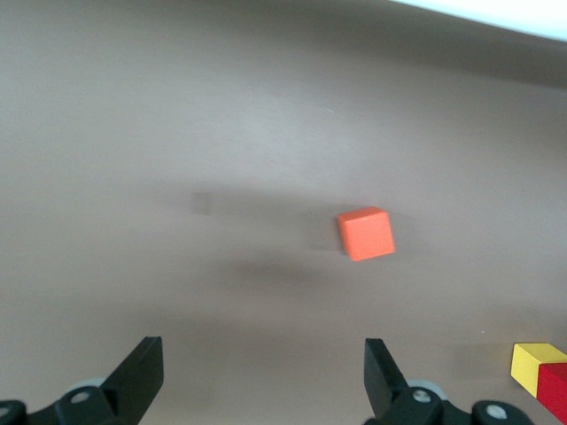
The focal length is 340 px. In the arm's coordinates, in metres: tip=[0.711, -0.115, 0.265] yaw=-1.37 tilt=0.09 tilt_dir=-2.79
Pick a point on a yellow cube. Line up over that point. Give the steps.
Yellow cube: at (531, 365)
Spot straight below the gripper: (275, 227)
Gap right in the picture ≈ 0.326 m
Gap up in the picture ≈ -0.182 m
Picture right, in the arm's axes = (cos(yaw), sin(yaw)) = (cos(-1.37), sin(-1.37)) = (0.199, -0.980)
Picture up, in the arm's axes = (-sin(yaw), cos(yaw)) = (0.980, 0.199)
Move = gap right × picture right + gap up × picture up = 0.326 × (0.199, -0.980) + (-0.182) × (0.980, 0.199) = (-0.113, -0.356) m
Goal = tip + move = (0.711, -0.115) + (-0.113, -0.356) = (0.598, -0.471) m
Length of the move = √((-0.113)² + (-0.356)²) = 0.374 m
Lined up already (within 0.02 m)? 0.374 ≥ 0.02, so no
